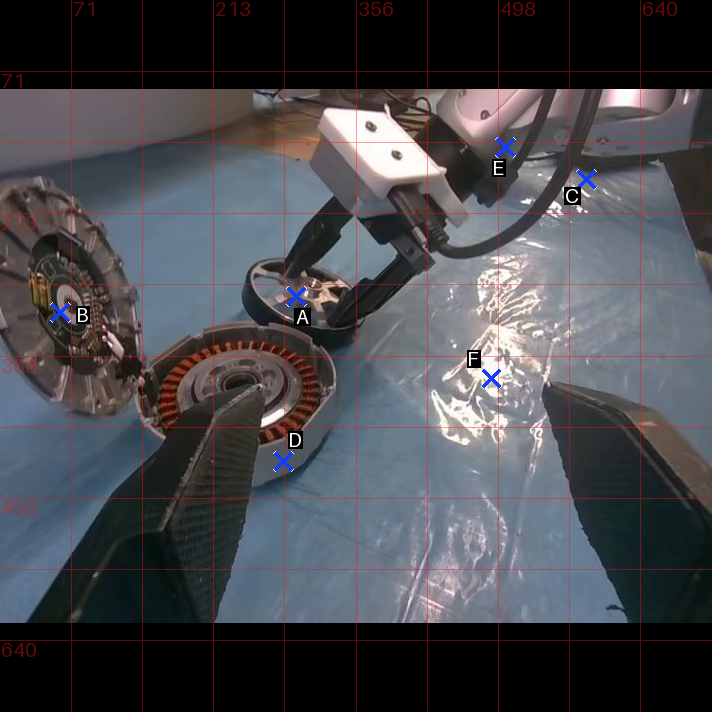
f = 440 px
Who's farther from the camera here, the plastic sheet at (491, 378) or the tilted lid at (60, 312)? The farther one is the plastic sheet.
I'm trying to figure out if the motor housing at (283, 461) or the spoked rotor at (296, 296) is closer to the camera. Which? The motor housing is nearer.
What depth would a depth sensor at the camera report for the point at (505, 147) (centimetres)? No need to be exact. That's 23 cm.
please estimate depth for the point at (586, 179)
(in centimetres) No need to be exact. The depth is 63 cm.
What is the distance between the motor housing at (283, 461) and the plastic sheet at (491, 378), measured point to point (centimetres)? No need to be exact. It's about 15 cm.
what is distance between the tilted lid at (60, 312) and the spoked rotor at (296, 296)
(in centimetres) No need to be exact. The distance is about 15 cm.
